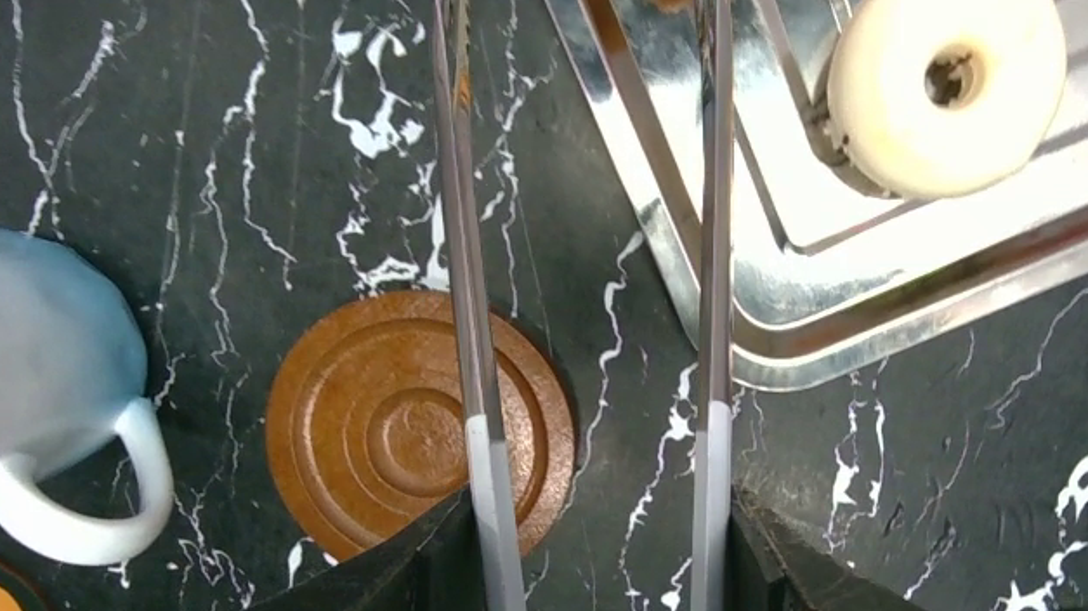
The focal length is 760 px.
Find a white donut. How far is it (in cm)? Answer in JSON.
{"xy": [934, 150], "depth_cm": 22.3}
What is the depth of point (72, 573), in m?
0.292
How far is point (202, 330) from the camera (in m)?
0.269
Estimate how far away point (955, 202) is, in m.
0.256
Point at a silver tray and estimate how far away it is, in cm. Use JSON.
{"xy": [868, 271], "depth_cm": 26.2}
